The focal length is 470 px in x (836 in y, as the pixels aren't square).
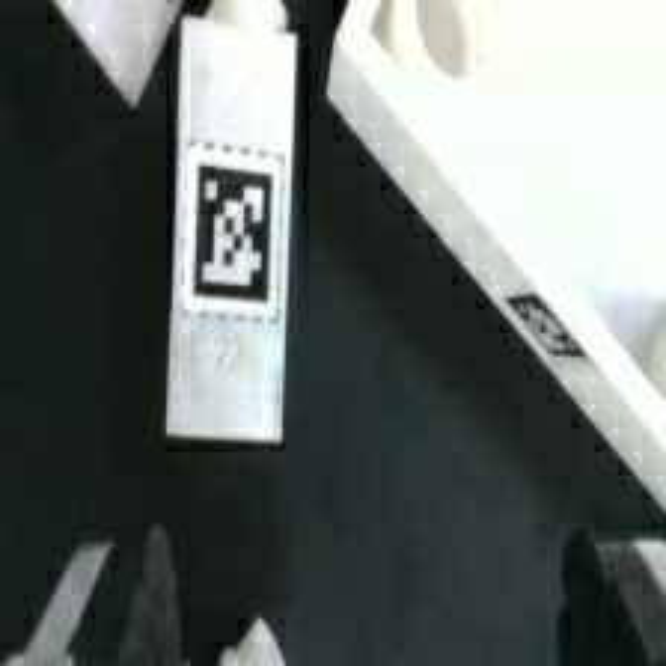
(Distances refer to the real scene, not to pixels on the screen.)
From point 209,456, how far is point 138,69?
0.072 m

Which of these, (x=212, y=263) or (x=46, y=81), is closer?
(x=212, y=263)

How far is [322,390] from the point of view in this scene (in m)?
0.159

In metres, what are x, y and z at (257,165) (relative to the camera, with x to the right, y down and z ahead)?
(-0.022, -0.025, 0.128)

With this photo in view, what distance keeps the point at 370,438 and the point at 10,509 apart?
116mm

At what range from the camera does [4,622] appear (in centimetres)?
14.9

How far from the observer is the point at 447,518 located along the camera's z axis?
163mm

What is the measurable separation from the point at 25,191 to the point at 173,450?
6.6 cm

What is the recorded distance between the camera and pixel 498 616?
164 millimetres

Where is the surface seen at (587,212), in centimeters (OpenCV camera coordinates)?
(8.9, -2.3, 16.8)

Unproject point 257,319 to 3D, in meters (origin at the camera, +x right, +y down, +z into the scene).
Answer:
(-0.022, -0.001, 0.128)

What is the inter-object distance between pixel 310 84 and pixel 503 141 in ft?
0.224

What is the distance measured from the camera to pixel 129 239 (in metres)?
0.153

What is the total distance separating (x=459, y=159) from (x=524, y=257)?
2.5cm

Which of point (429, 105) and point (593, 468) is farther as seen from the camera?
point (593, 468)

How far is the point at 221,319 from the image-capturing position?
0.416 feet

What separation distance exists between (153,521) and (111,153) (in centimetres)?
6.9

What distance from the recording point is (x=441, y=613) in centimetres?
16.3

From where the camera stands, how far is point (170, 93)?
0.506 ft

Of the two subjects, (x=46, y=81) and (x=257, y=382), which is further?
(x=46, y=81)

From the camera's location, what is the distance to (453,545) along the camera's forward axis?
163 mm
